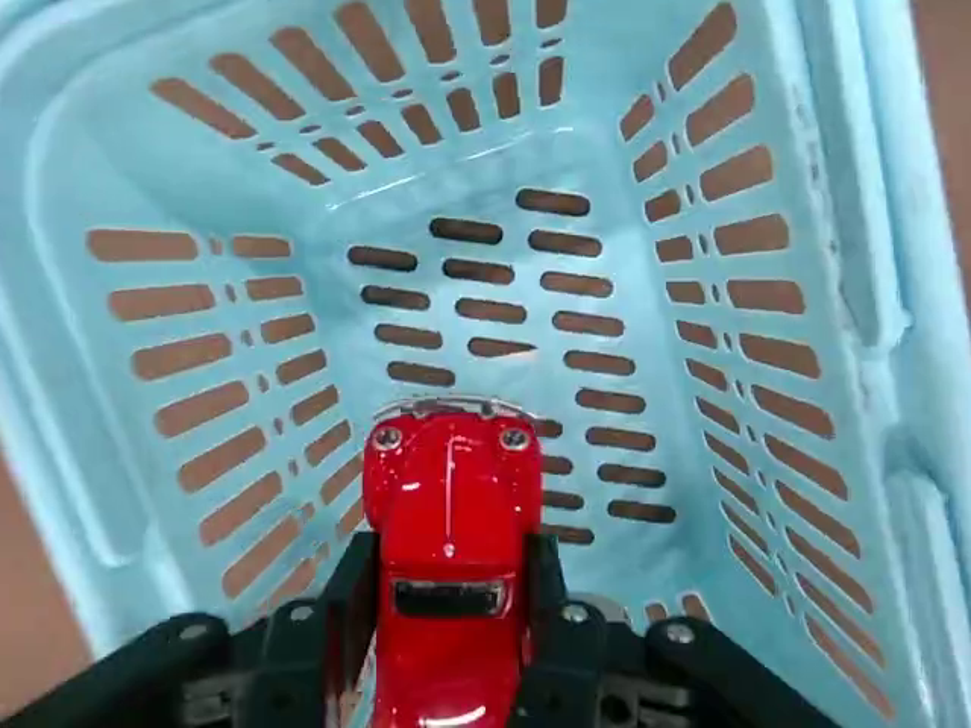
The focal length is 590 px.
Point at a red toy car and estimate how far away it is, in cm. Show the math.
Location: (451, 516)
Edge pixels: (378, 564), (527, 564)
Size in the image = 527 − 378 = 149 px
Physical size ≈ 3.3 cm
Distance = focal length × physical size ÷ size in the image = 590 × 3.3 ÷ 149 = 13.1 cm
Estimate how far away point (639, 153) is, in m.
0.26
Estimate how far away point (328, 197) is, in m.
0.30
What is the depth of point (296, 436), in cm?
25.5
